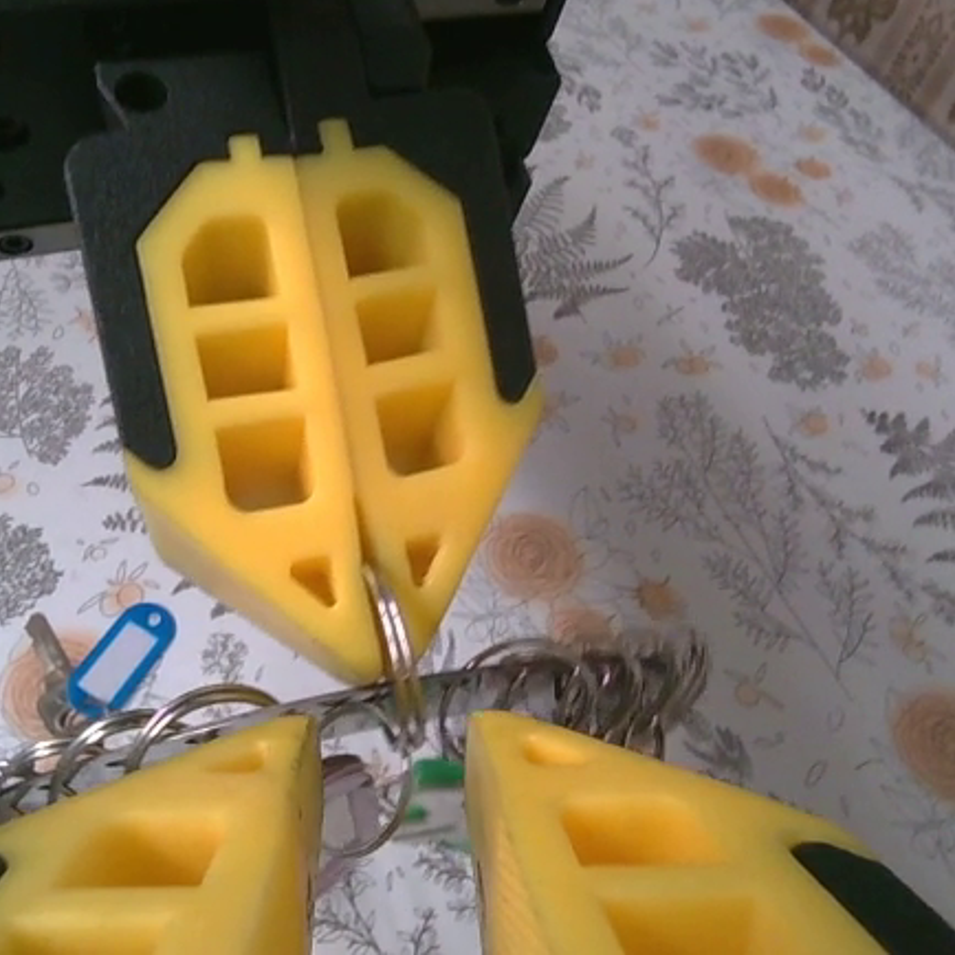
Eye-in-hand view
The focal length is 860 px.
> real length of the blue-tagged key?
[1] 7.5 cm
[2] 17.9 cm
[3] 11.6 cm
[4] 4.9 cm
4
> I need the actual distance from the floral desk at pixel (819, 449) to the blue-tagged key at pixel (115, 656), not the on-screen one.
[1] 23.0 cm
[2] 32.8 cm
2
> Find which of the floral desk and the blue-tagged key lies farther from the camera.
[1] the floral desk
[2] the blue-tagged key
1
